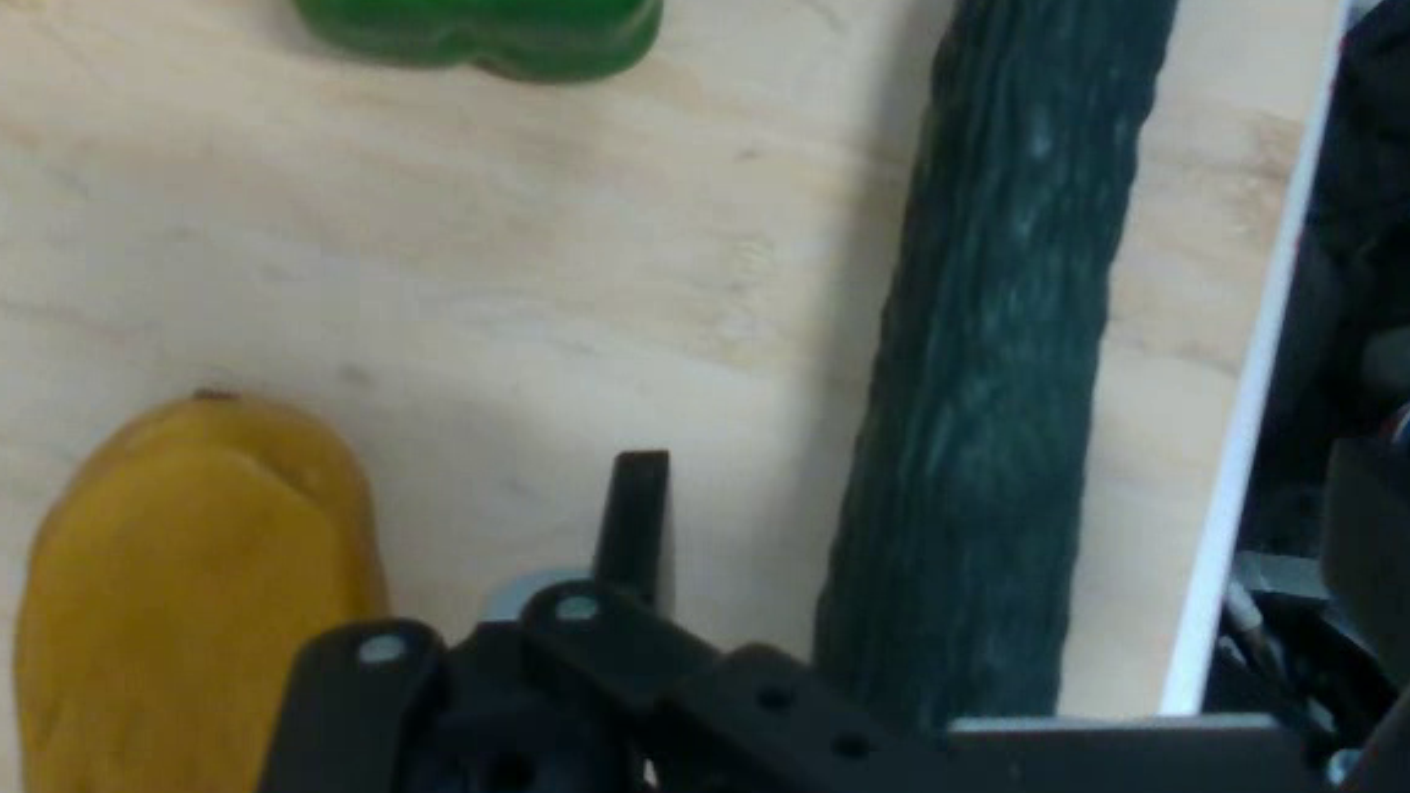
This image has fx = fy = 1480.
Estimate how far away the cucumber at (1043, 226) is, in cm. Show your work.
True size ~ 3.4 cm
Edges: (906, 202), (1118, 240)
Size in pixels = sqrt((1118 - 906)**2 + (240 - 202)**2) = 215 px
Distance from the camera = focal length * true size / size in pixels = 1480 * 3.4 / 215 = 23.4 cm
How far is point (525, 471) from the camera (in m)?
0.249
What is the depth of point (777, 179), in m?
0.259
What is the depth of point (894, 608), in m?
0.219
